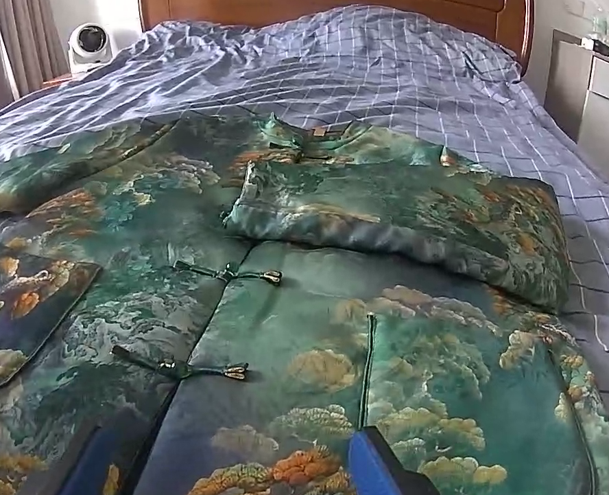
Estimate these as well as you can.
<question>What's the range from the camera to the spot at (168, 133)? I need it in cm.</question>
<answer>53.7 cm</answer>
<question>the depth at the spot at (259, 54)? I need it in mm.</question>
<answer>1414 mm</answer>
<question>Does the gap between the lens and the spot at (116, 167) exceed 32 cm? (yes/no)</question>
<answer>yes</answer>
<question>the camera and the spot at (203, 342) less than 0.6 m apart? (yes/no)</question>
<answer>yes</answer>
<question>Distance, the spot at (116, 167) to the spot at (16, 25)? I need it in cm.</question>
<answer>218.7 cm</answer>
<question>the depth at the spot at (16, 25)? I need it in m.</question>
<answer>1.734 m</answer>
